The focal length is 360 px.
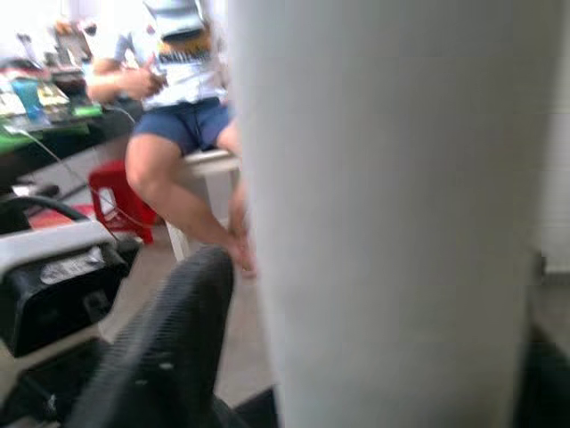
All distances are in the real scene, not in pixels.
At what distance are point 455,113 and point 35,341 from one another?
0.159 meters

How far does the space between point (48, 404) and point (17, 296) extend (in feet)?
0.159

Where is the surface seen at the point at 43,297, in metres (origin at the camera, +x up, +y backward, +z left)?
(-0.028, -0.120, 0.084)

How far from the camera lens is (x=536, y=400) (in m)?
0.062

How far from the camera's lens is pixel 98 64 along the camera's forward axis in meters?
0.996

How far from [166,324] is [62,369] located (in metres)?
0.119

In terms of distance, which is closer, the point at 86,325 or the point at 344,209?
the point at 344,209

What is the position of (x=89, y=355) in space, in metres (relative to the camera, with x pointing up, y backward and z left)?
(-0.062, -0.157, 0.088)

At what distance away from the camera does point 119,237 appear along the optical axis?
0.529 feet

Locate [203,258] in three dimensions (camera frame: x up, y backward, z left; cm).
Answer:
(-1.1, -8.8, 2.1)

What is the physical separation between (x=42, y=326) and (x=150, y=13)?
1062 mm

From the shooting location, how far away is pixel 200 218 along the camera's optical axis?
1.035m

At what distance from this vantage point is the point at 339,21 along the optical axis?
4.1 cm

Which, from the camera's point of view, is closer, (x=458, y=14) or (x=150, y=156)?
(x=458, y=14)

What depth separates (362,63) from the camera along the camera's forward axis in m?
0.042

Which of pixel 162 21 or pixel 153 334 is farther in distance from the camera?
pixel 162 21

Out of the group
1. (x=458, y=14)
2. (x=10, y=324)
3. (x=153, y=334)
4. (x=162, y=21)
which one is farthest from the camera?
(x=162, y=21)

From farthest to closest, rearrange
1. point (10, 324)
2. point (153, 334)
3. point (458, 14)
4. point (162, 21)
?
point (162, 21), point (10, 324), point (153, 334), point (458, 14)

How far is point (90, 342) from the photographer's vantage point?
162 mm

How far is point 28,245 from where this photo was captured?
0.127 metres

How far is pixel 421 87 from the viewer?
42mm

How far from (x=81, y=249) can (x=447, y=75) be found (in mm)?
139

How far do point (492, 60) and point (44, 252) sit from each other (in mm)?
144
